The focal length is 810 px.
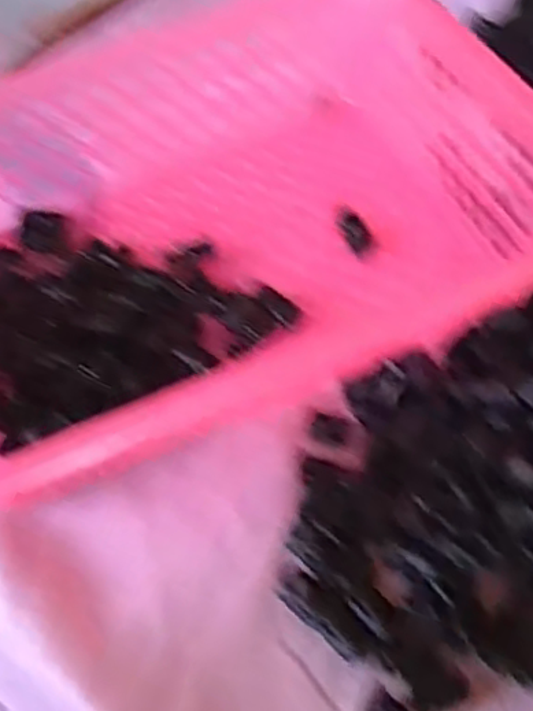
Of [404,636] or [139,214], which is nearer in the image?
[404,636]

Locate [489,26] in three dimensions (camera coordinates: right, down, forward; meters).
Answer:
(0.142, -0.211, 0.508)

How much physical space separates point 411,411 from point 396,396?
0.011 m

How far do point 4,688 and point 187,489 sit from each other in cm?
10.0

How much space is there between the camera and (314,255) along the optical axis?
41.5 centimetres

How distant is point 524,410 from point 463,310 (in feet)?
0.210

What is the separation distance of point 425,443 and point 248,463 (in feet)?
0.240

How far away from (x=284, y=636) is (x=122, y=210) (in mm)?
231

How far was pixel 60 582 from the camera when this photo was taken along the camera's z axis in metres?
0.322

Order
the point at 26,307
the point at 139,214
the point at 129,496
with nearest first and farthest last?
the point at 129,496, the point at 26,307, the point at 139,214

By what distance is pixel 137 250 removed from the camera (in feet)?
1.352

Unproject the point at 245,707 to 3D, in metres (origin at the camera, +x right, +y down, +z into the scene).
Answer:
(-0.008, 0.123, 0.303)

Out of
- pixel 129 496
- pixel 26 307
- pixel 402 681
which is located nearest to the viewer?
pixel 402 681

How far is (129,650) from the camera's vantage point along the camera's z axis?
0.311 metres

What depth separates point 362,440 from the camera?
13.98 inches

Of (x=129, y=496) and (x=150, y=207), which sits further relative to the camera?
(x=150, y=207)

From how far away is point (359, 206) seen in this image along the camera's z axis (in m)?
0.426

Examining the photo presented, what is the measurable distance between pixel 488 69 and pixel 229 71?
13.6 centimetres

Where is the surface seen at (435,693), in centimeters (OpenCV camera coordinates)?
(5.8, 11.6, 30.2)

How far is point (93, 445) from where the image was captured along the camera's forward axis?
28.8 centimetres

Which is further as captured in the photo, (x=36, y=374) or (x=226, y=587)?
(x=36, y=374)

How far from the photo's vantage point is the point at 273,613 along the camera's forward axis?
32.1 cm

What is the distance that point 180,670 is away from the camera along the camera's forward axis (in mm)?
308
